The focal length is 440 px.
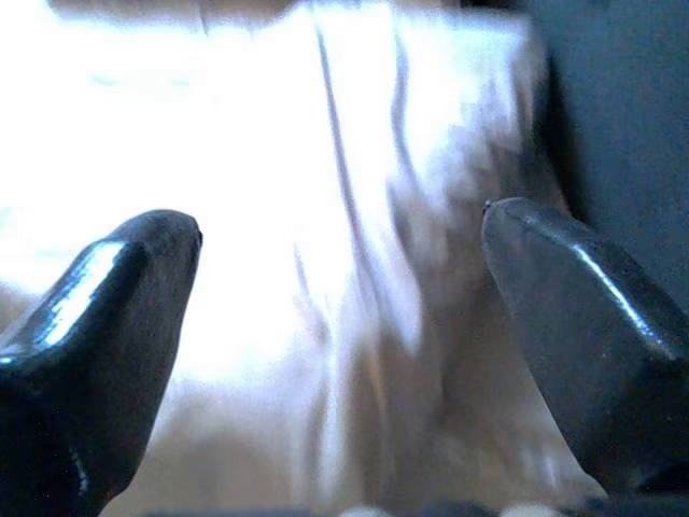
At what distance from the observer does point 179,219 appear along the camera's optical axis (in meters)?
0.090

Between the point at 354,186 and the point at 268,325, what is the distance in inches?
4.17

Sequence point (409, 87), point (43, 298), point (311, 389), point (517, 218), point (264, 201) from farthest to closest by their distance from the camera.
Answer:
point (409, 87), point (264, 201), point (311, 389), point (517, 218), point (43, 298)

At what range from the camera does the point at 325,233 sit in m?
0.258

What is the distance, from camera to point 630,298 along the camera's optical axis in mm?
60

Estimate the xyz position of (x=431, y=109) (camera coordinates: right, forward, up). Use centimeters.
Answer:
(7.1, 34.1, 11.4)

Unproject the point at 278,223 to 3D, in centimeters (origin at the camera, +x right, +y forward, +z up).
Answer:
(-4.0, 27.2, 1.9)

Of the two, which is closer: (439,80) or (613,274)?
(613,274)

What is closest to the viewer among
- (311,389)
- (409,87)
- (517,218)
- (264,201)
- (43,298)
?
(43,298)

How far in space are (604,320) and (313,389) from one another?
0.587 feet

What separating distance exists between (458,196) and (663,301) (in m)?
0.265

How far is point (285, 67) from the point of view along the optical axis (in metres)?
0.389

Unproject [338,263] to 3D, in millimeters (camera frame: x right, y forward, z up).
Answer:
(-2, 245, -6)

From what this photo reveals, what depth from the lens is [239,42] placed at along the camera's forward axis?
0.430 metres

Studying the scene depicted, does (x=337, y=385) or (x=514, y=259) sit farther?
(x=337, y=385)

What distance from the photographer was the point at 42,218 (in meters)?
0.303

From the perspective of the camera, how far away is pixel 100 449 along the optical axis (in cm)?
6.2

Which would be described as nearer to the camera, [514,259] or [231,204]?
[514,259]

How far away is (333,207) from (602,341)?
0.703 feet

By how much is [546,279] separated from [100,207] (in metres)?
0.308

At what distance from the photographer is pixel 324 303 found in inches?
9.58

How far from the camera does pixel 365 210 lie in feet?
0.888
